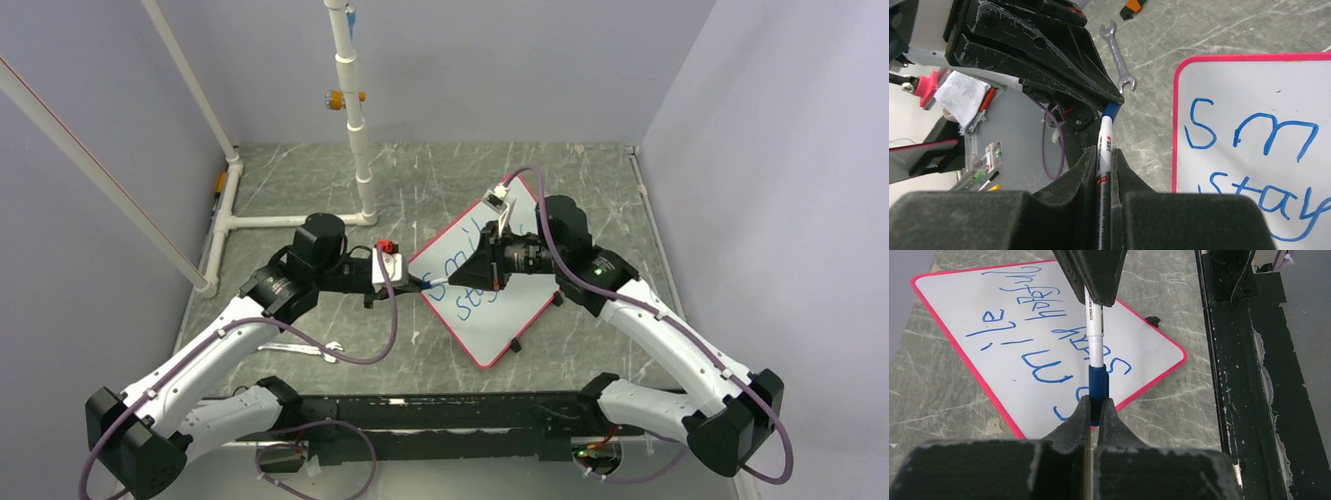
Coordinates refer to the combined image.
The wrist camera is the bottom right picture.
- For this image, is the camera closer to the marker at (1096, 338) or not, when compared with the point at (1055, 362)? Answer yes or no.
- yes
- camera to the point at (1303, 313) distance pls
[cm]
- ~36.7 cm
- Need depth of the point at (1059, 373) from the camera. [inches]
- ~10.7 in
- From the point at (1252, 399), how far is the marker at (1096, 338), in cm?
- ~31.3 cm
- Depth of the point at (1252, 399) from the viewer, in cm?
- ~34.1 cm
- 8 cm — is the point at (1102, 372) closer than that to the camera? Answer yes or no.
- no
